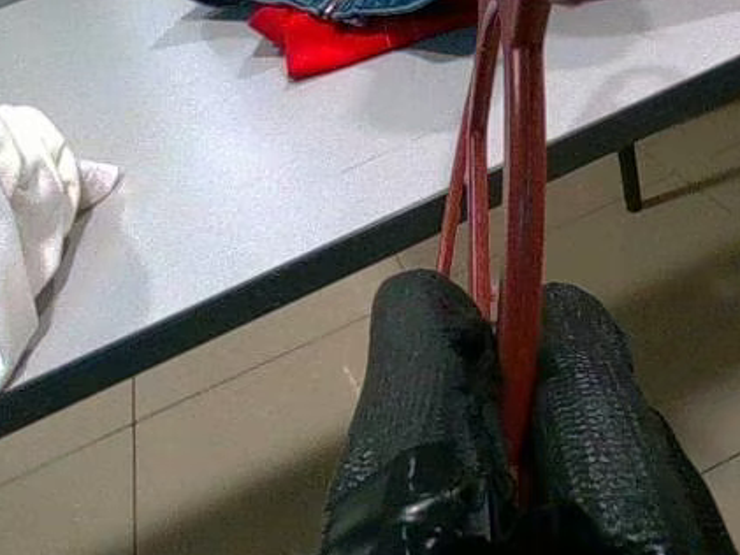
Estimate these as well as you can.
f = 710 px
how far point (x=554, y=315) from point (x=341, y=32)
I need it in cm.
Answer: Just about 30.5 cm.
quick q: point (x=348, y=468) under 13 cm from the cam? Yes or no?
Answer: Yes.
What's the depth to point (x=341, y=32), in cm?
Answer: Point (x=341, y=32) sits about 35.0 cm away.
For this image, is the camera closer to point (x=153, y=213) or not, when compared with point (x=478, y=390)? Yes or no?
Answer: No.
